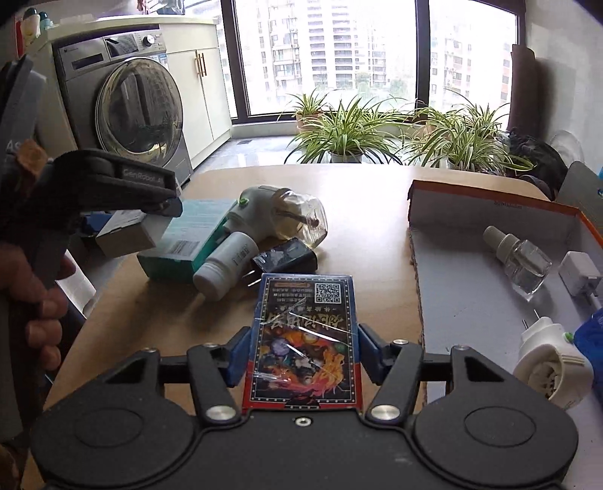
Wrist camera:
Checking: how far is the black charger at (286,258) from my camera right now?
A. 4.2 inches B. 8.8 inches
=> B
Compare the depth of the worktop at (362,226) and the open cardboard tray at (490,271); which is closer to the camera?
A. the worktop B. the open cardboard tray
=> B
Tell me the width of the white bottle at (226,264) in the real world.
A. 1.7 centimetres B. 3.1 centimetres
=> B
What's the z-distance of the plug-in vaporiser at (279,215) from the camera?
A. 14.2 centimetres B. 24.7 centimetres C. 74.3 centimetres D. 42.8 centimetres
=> B
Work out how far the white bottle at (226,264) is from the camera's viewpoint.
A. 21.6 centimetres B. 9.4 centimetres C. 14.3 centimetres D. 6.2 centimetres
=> A
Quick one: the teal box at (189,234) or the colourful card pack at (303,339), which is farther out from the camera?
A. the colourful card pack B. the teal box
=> B
